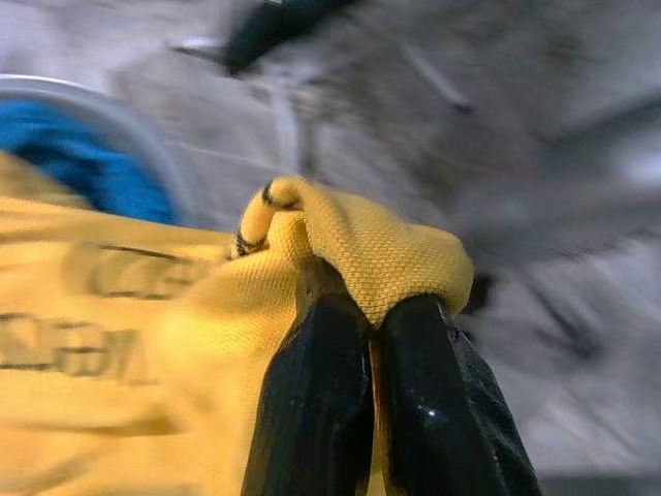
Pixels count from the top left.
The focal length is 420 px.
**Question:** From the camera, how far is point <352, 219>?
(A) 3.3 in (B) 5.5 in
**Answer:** A

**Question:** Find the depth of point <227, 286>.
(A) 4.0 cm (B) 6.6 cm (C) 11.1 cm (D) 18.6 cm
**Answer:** C

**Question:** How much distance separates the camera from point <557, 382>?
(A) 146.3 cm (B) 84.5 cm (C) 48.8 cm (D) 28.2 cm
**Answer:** B

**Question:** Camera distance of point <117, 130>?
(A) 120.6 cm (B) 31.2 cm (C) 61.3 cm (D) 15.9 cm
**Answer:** B

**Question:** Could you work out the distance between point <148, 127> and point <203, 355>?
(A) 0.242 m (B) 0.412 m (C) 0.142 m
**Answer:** A

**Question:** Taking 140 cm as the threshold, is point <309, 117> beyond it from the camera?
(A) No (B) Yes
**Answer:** A

